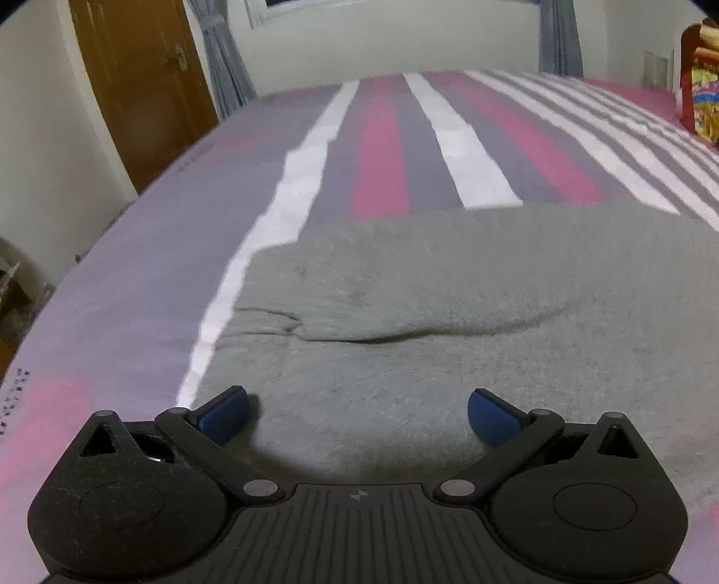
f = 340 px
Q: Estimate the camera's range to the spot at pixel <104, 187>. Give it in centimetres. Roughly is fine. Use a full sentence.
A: From the look of it, the spot at pixel <104, 187> is 168cm from the camera.
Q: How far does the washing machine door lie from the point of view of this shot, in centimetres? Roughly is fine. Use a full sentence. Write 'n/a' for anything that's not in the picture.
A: n/a
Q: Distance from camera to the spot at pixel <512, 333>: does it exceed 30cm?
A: no
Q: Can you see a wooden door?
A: yes
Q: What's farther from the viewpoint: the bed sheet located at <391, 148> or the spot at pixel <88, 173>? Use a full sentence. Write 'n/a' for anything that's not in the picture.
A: Checking the bed sheet located at <391, 148> against the spot at pixel <88, 173>, the farther from the camera turns out to be the spot at pixel <88, 173>.
